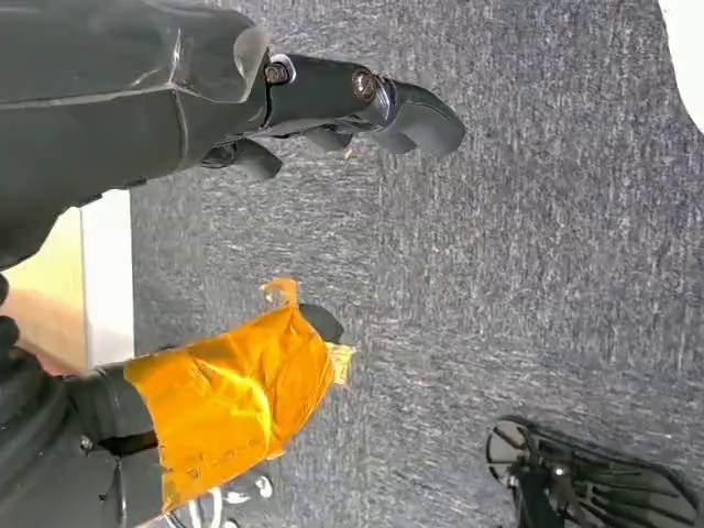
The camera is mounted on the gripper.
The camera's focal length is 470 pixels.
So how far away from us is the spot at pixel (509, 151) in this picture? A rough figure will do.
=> Roughly 60 cm from the viewpoint.
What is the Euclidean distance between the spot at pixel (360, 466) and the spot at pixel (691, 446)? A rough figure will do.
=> I get 50 cm.
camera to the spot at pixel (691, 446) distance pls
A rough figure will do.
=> Around 52 cm.
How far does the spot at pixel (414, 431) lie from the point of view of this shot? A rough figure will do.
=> It's roughly 75 cm from the lens.
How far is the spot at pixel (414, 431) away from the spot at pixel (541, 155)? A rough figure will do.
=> approx 45 cm
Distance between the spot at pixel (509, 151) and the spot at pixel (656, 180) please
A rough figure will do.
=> Around 17 cm.
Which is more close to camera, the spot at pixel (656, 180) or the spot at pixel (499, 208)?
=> The nearer one is the spot at pixel (656, 180).
